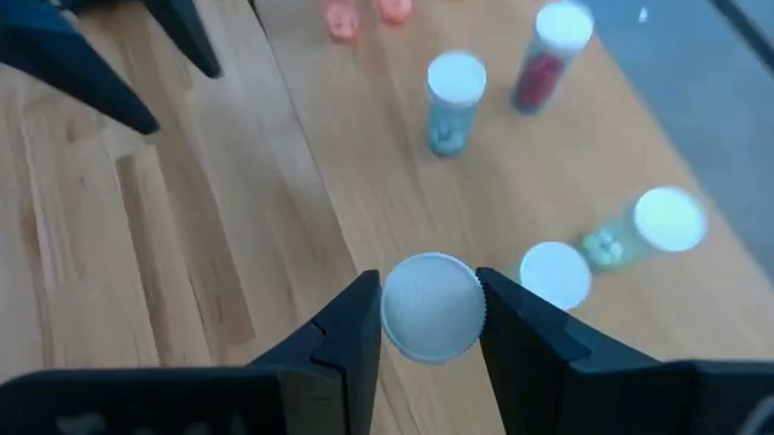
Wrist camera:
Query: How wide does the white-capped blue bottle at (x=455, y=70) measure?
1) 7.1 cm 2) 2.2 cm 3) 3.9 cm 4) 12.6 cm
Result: 2
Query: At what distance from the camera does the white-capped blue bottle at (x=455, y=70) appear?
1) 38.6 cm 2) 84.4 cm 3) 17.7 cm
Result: 3
